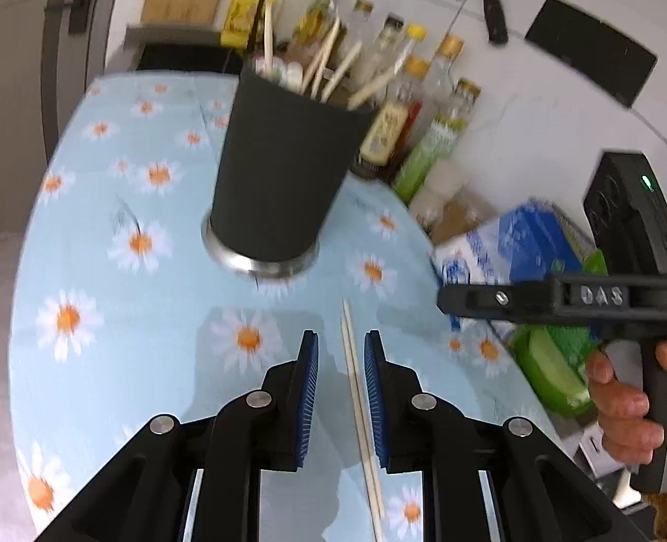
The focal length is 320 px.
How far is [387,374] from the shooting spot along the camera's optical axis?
0.097 m

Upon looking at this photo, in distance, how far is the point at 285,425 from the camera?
0.249ft

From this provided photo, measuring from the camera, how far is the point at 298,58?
0.562 meters

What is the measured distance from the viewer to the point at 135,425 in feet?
0.517

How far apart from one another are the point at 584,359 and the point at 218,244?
397 mm

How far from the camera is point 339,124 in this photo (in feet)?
0.617

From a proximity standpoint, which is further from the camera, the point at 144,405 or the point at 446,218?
the point at 446,218

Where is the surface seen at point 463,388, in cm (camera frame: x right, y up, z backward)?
(12.5, -11.5, -27.4)

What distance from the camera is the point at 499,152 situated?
0.371 metres

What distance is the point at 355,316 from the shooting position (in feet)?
0.943

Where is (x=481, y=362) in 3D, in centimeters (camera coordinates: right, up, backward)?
(15.8, -9.9, -30.4)

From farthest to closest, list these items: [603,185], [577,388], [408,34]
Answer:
[408,34], [577,388], [603,185]

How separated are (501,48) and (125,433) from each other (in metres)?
0.584

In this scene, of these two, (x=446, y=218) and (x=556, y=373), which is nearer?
(x=556, y=373)

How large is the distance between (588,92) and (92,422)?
566mm

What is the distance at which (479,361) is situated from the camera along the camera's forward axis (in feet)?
0.999

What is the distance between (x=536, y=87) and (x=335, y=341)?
15.65 inches

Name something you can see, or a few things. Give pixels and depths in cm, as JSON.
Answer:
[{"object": "black cup", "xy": [280, 171], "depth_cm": 20.7}, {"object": "table", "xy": [100, 309], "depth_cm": 19.6}]
